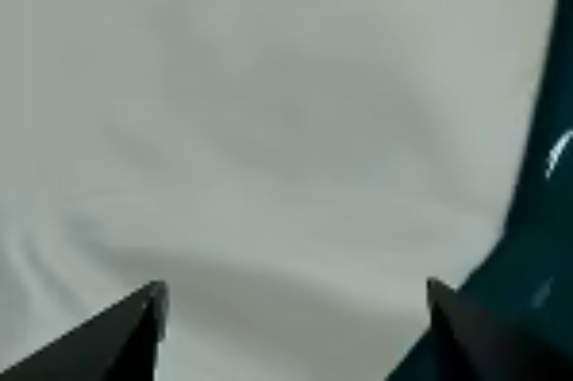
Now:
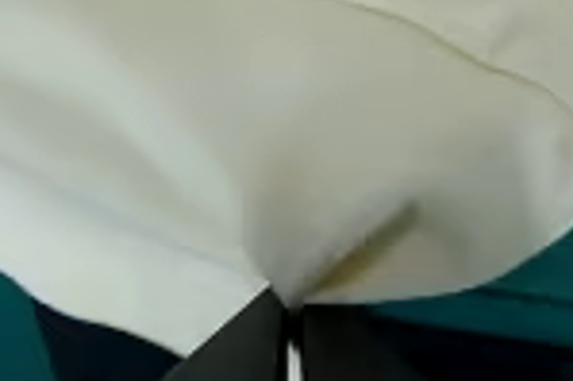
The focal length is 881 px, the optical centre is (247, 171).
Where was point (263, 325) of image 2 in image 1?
on the gripper
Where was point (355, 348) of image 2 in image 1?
on the gripper
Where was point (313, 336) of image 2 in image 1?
on the gripper
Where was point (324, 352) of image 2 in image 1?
on the gripper
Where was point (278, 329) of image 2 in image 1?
on the gripper
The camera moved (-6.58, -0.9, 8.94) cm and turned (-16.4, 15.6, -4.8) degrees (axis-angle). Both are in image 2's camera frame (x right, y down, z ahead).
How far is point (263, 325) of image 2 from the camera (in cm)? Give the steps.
In image 1: it moves with the camera, so can't triangulate
Estimated depth ≈ 14.3 cm
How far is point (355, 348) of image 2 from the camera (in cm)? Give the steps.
In image 1: it moves with the camera, so can't triangulate
Estimated depth ≈ 13.3 cm
